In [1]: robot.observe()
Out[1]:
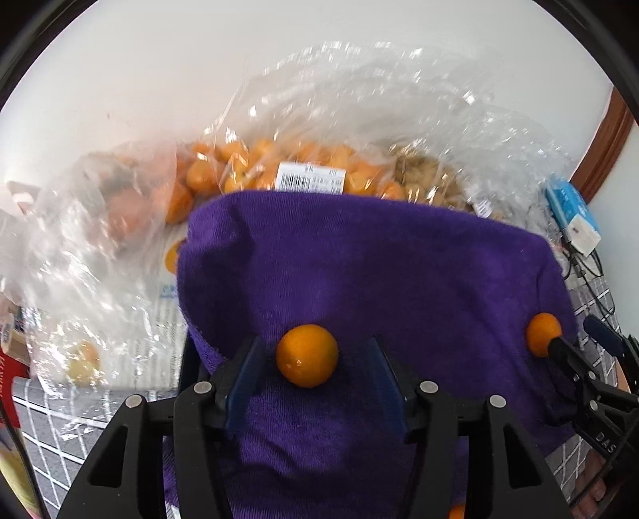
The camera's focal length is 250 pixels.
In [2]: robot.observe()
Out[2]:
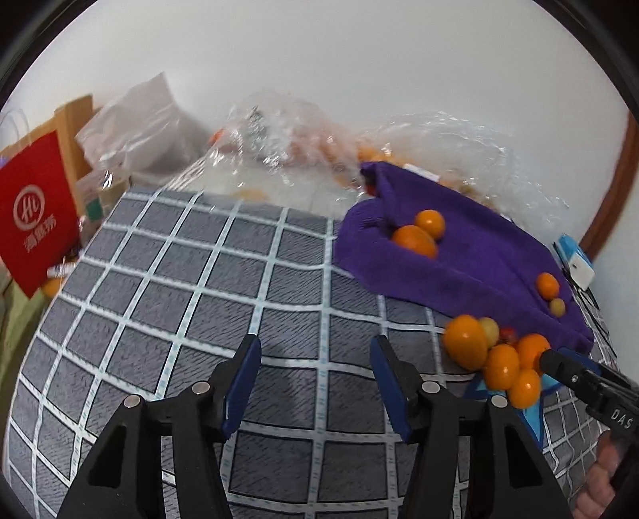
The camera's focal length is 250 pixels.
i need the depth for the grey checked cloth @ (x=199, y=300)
14.6 centimeters.
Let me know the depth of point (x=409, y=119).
31.2 centimeters.
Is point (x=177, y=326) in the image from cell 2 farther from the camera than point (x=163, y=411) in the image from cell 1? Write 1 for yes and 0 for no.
1
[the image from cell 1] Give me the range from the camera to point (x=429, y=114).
19.9 centimeters.
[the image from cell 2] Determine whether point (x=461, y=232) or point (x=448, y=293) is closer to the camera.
Point (x=448, y=293).
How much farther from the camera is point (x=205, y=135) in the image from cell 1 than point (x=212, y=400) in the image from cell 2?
12.3 centimeters.
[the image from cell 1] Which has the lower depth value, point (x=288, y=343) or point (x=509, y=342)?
Point (x=288, y=343).
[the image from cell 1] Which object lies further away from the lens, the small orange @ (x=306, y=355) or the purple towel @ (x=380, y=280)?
The purple towel.
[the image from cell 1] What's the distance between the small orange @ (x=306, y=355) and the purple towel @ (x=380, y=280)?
8.5 centimeters.
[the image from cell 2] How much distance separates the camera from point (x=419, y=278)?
16.6 centimeters.
